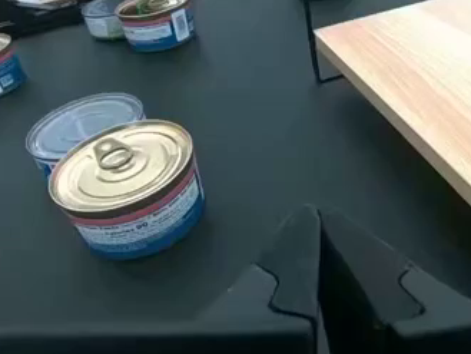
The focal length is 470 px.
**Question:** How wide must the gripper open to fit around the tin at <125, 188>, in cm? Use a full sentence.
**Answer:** In reality, the tin at <125, 188> is 7.5 cm wide.

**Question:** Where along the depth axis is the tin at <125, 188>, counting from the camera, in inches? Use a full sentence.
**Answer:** The tin at <125, 188> has a depth from the camera of 9.9 in.

